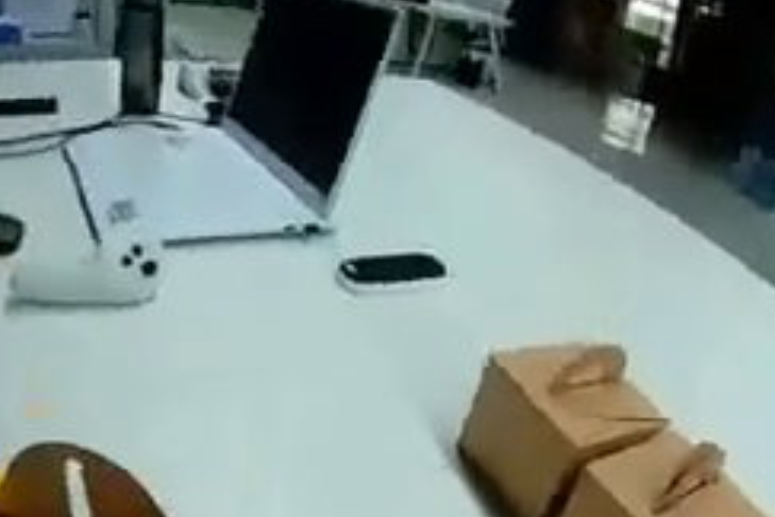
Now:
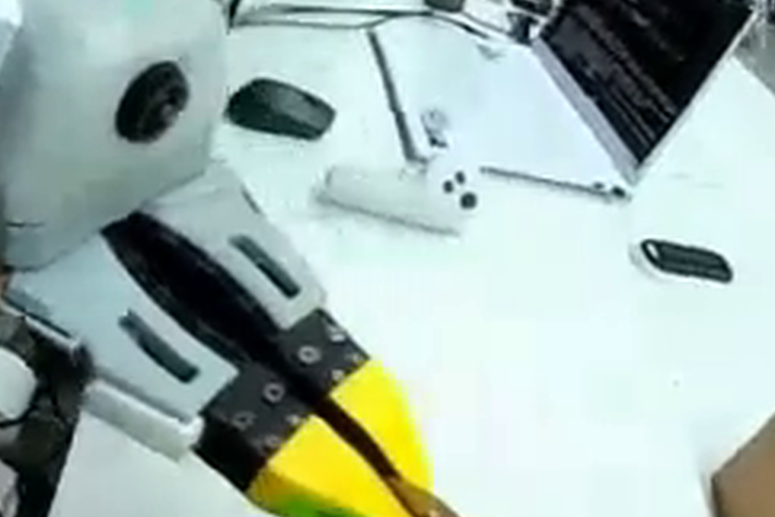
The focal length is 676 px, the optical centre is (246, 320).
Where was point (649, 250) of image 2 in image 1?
[348, 269]
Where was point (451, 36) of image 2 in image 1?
[139, 135]
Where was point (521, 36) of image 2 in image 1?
[214, 120]
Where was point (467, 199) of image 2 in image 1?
[147, 268]
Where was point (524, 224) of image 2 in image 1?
[215, 278]
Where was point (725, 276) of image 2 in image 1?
[437, 271]
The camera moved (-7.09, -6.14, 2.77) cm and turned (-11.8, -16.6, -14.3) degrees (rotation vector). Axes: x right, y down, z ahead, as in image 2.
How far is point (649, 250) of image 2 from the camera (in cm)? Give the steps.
In image 1: (348, 269)
Lens distortion: too large to triangulate
Depth ≈ 54.3 cm
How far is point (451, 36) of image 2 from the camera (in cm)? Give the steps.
In image 1: (139, 135)
Lens distortion: too large to triangulate
Depth ≈ 83.8 cm
